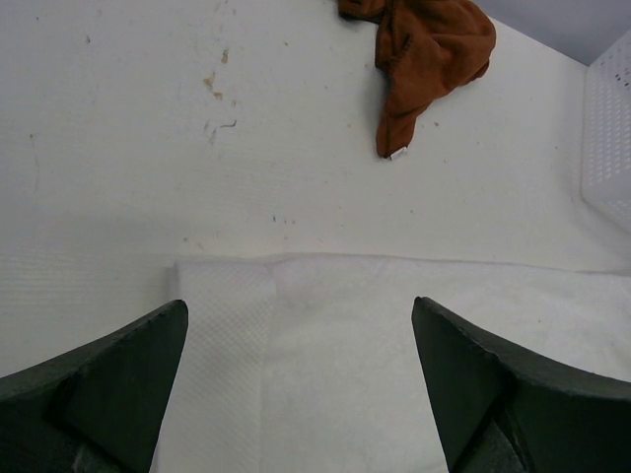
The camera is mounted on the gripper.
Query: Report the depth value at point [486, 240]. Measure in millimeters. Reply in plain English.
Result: 463 millimetres from the camera.
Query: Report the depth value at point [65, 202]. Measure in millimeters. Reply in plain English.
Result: 266 millimetres from the camera.
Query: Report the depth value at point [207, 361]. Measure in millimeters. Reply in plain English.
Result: 286 millimetres from the camera.
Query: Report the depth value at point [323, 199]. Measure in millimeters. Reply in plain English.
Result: 366 millimetres from the camera.
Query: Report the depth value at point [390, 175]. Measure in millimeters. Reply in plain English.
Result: 412 millimetres from the camera.
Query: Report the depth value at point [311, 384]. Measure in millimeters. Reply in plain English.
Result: 319 millimetres from the camera.
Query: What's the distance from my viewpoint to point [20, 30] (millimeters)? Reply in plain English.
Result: Close to 275 millimetres.
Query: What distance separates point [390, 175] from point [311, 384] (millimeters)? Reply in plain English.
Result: Close to 226 millimetres.
